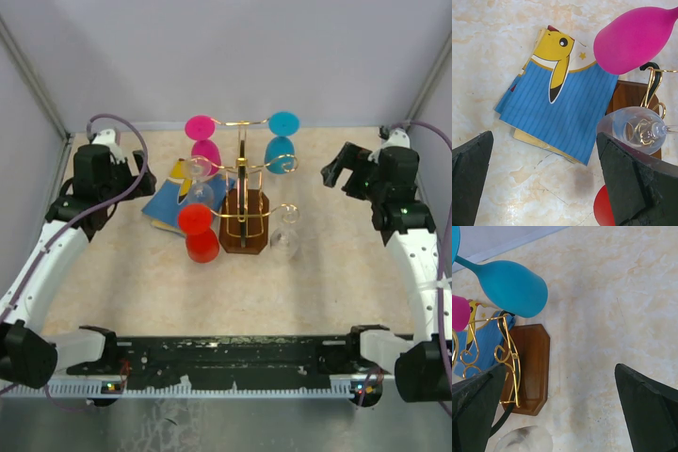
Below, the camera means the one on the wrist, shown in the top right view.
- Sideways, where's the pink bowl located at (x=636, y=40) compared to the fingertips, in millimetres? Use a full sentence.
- Taken left-right from the claw, the pink bowl located at (x=636, y=40) is located 115 millimetres to the right.
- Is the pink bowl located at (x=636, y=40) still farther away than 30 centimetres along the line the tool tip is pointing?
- no
